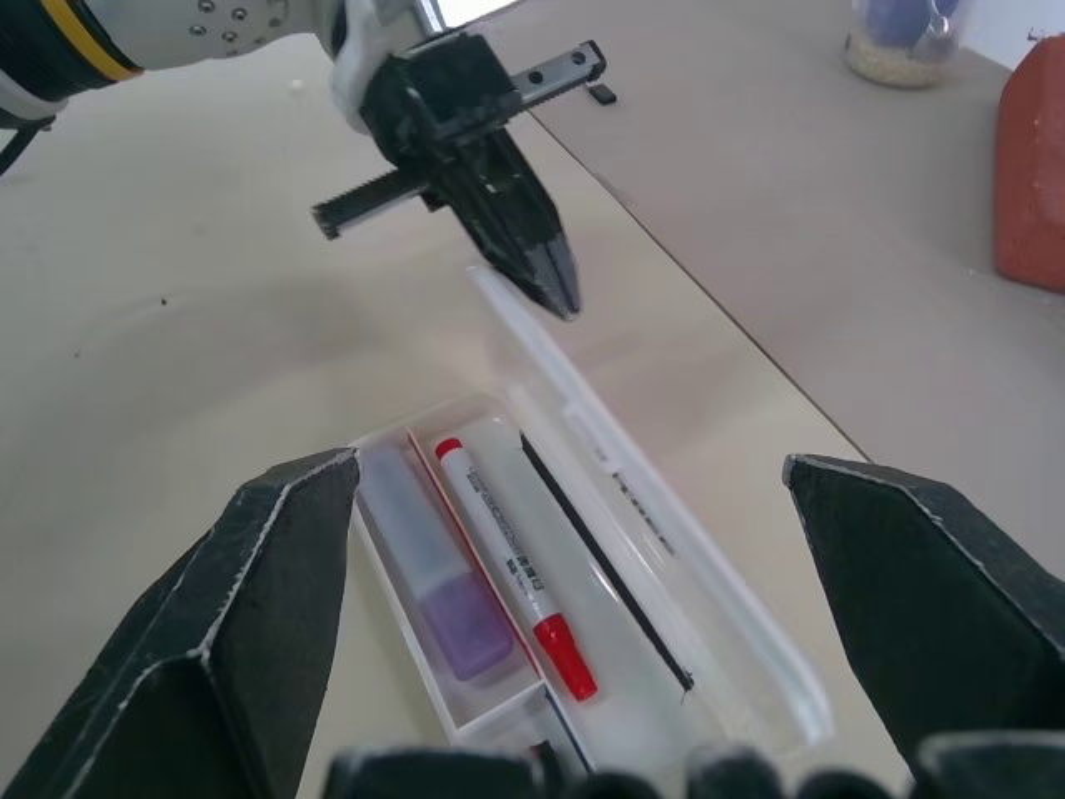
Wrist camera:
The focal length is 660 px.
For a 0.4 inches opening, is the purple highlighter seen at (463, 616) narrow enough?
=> no
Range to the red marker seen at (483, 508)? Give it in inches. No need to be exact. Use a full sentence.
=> Relative to the camera, the red marker seen at (483, 508) sits at a depth of 11 inches.
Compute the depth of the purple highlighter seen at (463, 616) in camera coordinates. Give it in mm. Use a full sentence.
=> Measured from the camera, the purple highlighter seen at (463, 616) is 254 millimeters away.
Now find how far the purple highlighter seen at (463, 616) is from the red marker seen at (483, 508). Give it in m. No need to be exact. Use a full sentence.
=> Taking depth into account, the red marker seen at (483, 508) and the purple highlighter seen at (463, 616) are 0.05 meters apart.
